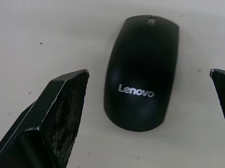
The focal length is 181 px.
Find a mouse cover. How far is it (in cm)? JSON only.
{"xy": [142, 78], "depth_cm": 13.1}
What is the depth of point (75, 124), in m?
0.079
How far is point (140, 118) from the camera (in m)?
0.127
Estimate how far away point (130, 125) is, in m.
0.128
